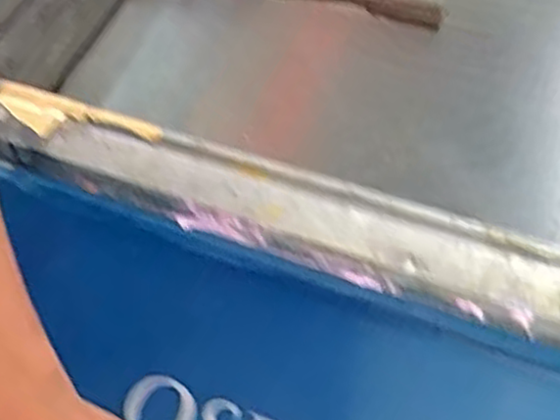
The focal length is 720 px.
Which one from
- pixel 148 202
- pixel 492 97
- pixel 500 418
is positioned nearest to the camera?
pixel 500 418

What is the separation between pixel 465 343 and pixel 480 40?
203mm

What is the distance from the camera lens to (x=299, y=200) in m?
0.37

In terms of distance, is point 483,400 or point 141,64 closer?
point 483,400

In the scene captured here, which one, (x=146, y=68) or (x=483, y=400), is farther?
(x=146, y=68)

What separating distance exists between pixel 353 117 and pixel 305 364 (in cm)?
15.3

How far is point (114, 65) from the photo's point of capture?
1.482 feet

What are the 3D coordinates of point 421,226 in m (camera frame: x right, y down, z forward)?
(0.069, 0.008, 0.363)

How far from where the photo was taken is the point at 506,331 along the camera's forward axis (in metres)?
0.35

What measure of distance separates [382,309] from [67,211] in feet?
0.60

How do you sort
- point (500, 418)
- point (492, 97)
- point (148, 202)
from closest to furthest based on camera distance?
point (500, 418) → point (148, 202) → point (492, 97)

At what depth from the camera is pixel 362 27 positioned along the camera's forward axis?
1.562 ft

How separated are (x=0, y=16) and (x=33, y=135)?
0.14 m

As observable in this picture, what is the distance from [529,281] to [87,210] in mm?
233

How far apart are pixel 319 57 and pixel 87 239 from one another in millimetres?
189

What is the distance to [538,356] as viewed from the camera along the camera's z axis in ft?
1.15

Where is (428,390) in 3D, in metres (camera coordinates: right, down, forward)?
(0.072, 0.088, 0.363)

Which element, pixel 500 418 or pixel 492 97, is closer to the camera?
pixel 500 418

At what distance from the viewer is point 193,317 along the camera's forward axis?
0.40 metres

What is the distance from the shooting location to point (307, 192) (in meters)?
0.37

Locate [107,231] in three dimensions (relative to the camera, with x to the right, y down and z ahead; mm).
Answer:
(-99, 12, 399)

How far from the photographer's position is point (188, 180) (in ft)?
1.22

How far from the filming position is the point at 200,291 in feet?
1.30
